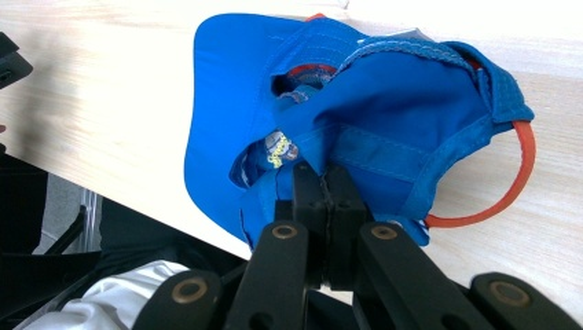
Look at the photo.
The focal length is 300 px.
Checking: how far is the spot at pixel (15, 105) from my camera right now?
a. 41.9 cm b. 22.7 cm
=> a.
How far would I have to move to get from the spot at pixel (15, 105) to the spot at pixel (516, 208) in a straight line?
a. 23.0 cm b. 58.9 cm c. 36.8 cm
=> b.
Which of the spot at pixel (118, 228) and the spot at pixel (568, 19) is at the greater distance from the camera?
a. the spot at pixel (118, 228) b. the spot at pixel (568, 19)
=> a.
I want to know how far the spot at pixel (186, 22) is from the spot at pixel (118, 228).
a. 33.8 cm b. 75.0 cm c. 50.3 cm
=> a.
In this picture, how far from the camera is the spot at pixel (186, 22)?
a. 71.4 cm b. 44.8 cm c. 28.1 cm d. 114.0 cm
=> c.
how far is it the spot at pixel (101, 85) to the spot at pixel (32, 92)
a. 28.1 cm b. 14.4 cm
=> b.
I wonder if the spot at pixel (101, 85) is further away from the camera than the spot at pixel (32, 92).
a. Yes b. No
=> b.
